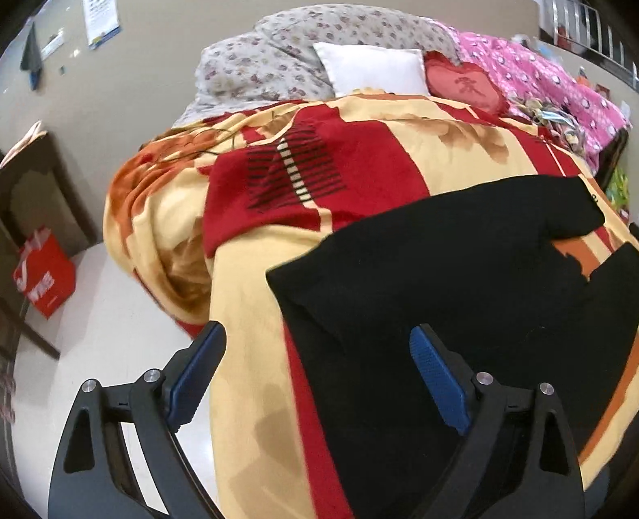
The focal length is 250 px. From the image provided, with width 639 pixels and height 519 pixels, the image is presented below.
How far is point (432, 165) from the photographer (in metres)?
0.256

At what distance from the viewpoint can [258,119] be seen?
0.452m

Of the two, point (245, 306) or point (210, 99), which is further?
point (210, 99)

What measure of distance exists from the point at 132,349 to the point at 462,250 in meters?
1.008

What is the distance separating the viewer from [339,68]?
0.633m

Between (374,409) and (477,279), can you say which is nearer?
(374,409)

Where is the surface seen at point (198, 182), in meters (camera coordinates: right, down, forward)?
(-0.162, -0.104, 0.297)

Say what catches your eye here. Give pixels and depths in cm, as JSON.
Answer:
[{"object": "blanket", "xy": [248, 280], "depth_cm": 19.8}, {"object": "black pants", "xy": [443, 280], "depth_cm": 15.9}]

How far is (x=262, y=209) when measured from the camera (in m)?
0.249

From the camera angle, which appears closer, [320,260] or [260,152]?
[320,260]

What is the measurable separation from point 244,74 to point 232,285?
78.4cm

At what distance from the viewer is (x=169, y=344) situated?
71.5 cm

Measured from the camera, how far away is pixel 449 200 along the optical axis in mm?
218

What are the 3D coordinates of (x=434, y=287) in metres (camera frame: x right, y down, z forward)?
(0.079, 0.019, 0.157)

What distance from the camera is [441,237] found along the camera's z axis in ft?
0.600

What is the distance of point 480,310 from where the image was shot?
0.146 m

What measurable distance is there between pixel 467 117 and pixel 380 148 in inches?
14.23

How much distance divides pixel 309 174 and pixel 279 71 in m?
0.665
